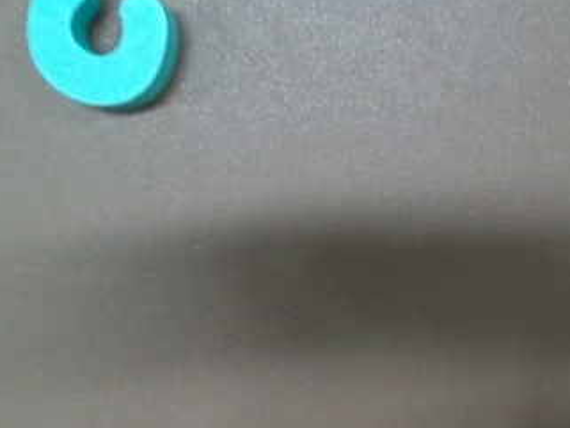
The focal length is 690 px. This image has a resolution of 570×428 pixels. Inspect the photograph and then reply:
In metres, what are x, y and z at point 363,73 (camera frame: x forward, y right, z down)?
(0.133, 0.015, -0.026)

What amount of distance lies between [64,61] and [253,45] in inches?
1.31

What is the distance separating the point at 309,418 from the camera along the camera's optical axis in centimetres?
14.1

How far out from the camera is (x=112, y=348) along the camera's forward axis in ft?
0.476

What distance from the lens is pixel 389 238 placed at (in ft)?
0.443

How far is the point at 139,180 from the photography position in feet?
0.463

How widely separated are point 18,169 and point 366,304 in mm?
73

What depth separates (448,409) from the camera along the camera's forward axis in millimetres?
136

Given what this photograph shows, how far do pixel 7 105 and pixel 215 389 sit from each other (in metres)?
0.068

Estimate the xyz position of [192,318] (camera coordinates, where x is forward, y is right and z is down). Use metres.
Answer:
(0.142, -0.018, 0.021)

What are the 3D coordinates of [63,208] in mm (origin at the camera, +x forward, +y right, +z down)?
(144, -43, -1)

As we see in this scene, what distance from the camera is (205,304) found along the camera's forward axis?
141mm

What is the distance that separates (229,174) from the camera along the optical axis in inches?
5.45

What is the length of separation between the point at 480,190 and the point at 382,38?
0.034 metres

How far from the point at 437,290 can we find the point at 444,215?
0.049 ft

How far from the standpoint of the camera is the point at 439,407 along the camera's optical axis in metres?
0.136

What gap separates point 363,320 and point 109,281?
52 millimetres

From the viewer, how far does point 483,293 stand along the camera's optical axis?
0.133 m
